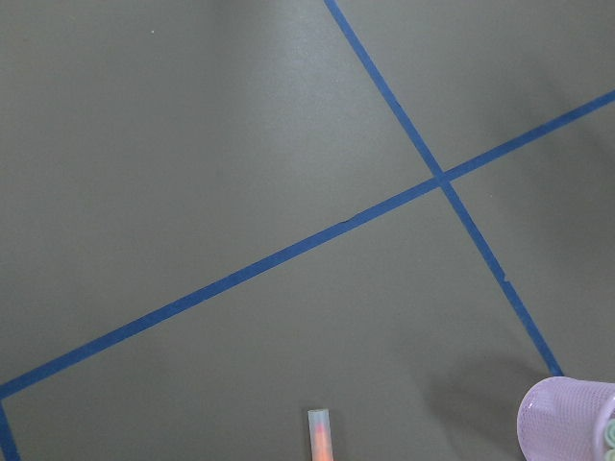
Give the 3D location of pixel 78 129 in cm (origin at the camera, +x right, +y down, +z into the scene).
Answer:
(-20.0, -9.0, 38.8)

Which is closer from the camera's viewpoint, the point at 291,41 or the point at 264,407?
the point at 264,407

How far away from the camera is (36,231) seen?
364 millimetres

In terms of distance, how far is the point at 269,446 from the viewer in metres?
0.34

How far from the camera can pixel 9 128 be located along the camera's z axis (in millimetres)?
383

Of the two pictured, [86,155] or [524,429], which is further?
[86,155]

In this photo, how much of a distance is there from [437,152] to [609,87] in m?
0.20

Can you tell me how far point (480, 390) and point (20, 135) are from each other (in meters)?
0.44

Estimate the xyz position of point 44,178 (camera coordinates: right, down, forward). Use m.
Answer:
(-0.221, -0.046, 0.375)

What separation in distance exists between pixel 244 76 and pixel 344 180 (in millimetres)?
135

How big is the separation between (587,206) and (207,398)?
14.69 inches

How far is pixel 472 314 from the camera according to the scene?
0.38 meters

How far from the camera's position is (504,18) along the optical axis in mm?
454

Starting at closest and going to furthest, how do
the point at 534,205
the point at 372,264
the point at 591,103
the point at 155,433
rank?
1. the point at 155,433
2. the point at 372,264
3. the point at 534,205
4. the point at 591,103

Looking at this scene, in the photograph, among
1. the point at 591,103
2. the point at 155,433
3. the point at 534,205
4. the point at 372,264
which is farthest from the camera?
the point at 591,103

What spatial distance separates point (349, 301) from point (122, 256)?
0.621ft

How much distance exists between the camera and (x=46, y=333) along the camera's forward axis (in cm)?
34.5

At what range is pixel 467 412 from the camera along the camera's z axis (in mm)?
355

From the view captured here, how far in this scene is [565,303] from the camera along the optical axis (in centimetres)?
38.4

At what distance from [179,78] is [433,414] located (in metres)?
0.36

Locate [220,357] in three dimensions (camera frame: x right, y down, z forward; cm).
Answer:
(-6.8, 9.9, 35.1)

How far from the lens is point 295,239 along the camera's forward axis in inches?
14.93
